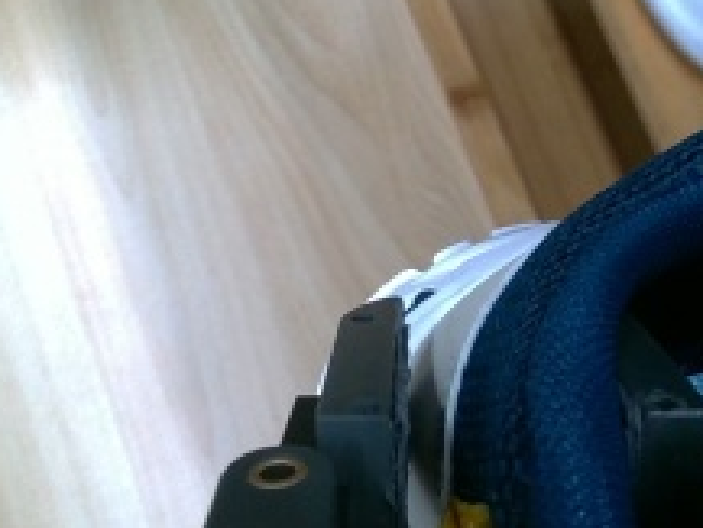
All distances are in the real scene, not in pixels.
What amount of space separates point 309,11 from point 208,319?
18.1 centimetres

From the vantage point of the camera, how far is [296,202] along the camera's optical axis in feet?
1.268

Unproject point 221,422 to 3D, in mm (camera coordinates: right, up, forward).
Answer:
(-66, -82, 365)

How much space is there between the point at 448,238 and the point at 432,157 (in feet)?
0.152

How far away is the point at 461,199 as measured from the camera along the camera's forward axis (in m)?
0.385

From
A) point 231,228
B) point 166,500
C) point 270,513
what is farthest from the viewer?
point 231,228

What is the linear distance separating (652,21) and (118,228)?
28.6cm

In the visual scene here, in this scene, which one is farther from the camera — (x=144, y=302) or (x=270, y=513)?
(x=144, y=302)

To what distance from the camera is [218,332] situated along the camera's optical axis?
0.374 metres

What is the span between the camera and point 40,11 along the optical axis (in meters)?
0.409

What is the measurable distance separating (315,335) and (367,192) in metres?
0.082

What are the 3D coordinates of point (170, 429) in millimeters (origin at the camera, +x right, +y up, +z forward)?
(-92, -85, 365)

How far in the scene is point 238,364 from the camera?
14.57 inches

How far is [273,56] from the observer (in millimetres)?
403

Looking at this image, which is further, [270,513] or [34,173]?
[34,173]

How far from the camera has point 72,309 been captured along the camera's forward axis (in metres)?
0.378

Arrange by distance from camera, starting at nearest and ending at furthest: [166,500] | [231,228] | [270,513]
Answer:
[270,513]
[166,500]
[231,228]

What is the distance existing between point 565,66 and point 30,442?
0.348 metres

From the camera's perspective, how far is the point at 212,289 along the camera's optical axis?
378 mm

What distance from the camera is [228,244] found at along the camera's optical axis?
383 millimetres

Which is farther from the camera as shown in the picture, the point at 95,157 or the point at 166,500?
the point at 95,157

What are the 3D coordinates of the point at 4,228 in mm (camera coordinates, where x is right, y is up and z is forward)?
(-179, 18, 386)

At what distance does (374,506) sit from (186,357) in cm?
30.7
